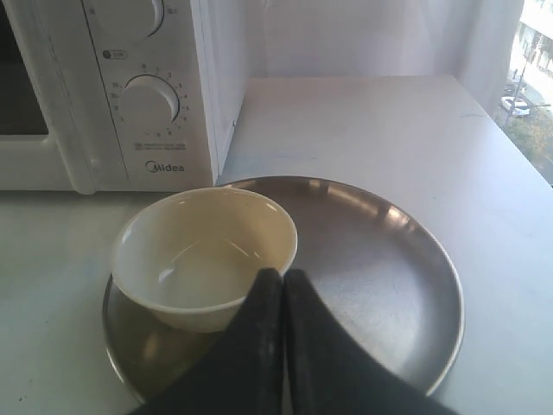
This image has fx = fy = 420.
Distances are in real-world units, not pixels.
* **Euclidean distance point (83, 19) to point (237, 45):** 10.5 inches
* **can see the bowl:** yes
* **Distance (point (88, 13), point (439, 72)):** 23.9 inches
